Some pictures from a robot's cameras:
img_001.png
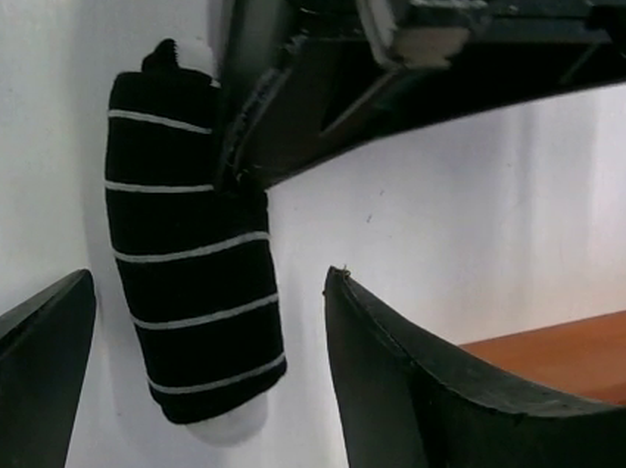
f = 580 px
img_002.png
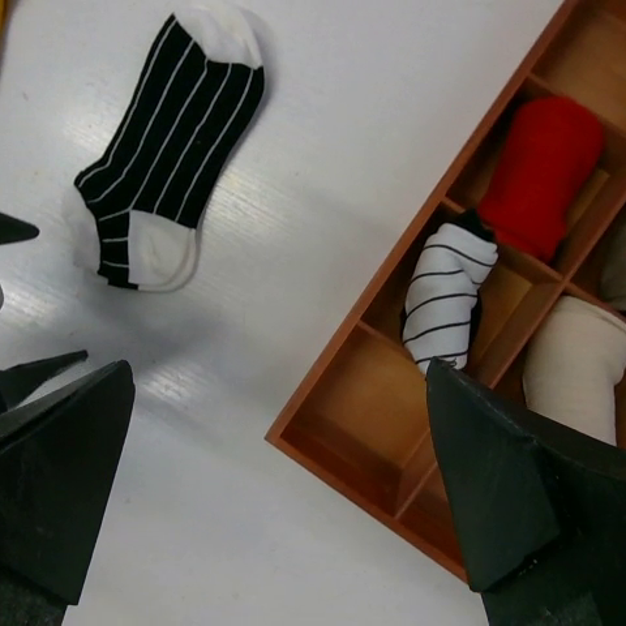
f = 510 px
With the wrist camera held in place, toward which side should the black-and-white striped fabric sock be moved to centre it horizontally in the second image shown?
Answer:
Left
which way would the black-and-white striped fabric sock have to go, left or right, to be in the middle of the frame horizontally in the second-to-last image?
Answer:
Right
